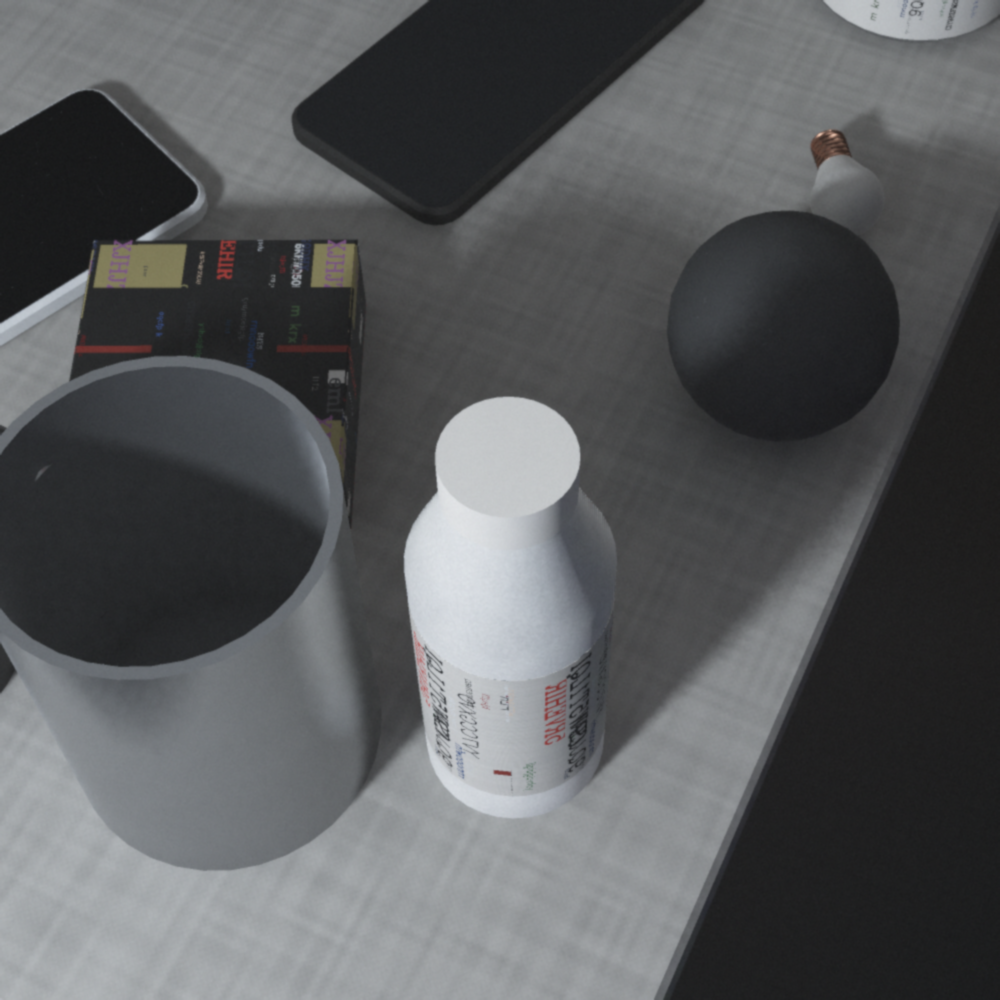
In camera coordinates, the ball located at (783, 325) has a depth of 18.8 inches.
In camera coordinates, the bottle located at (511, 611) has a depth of 14.9 inches.
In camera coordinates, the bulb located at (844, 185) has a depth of 21.8 inches.
